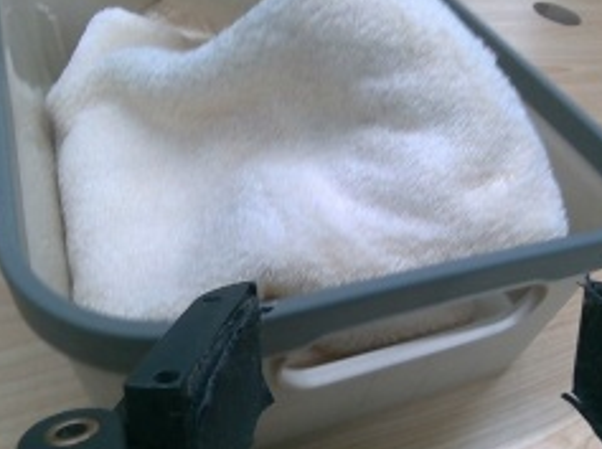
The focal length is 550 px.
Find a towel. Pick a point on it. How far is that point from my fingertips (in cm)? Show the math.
Where the fingertips would meet: at (410, 326), depth ~ 11.4 cm
Towel: at (301, 153), depth ~ 18.0 cm
Forward = object depth - fingertip depth = 18.0 - 11.4 = 6.6 cm
Right of the fingertips ~ -3.0 cm
Down from the fingertips ~ -5.2 cm
Distance = sqrt(forward**2 + right**2 + down**2) = sqrt(6.6**2 + (-3.0)**2 + (-5.2)**2) = 8.9 cm
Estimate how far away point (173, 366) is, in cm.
7.2
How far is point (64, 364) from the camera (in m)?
0.20
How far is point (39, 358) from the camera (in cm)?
19.7
